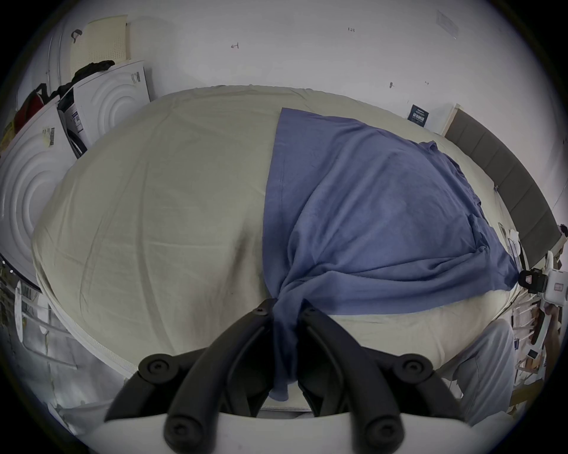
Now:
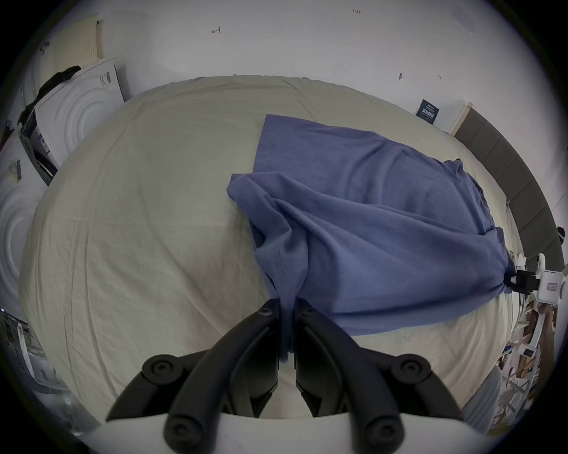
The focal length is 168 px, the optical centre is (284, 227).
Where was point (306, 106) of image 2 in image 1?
[309, 106]
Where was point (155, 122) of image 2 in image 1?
[197, 110]
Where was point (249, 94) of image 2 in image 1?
[267, 98]
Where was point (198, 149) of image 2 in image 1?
[239, 122]
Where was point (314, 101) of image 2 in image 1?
[315, 104]
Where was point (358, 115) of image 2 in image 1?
[349, 113]
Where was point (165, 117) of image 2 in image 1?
[204, 107]
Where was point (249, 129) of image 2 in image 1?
[272, 115]
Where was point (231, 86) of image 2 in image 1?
[251, 92]
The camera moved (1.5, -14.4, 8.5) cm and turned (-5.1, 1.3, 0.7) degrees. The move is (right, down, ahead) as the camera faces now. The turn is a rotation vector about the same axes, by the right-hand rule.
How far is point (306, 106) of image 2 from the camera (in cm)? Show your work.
Match in image 1: (309, 106)
Lens distortion: too large to triangulate
Estimated depth ≈ 32.2 cm
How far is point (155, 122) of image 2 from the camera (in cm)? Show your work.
Match in image 1: (197, 110)
Lens distortion: too large to triangulate
Estimated depth ≈ 25.6 cm
